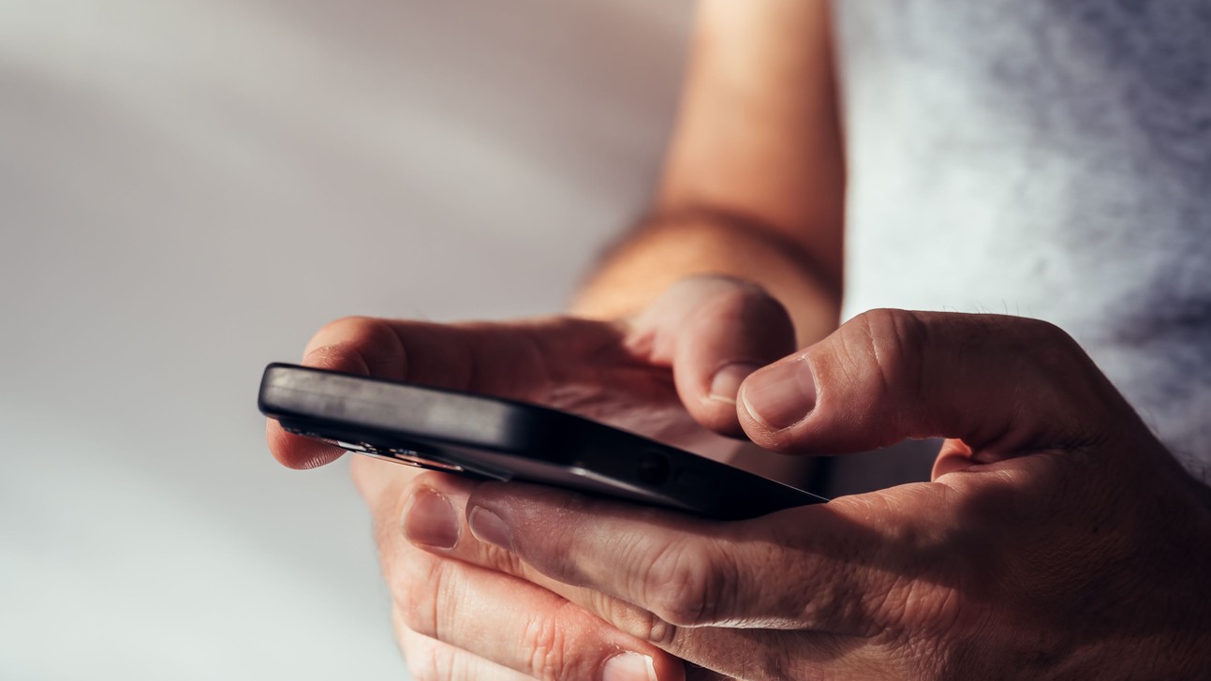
[request] the depth at the black smartphone at x=510, y=440?
[reply] approx. 22.7 centimeters
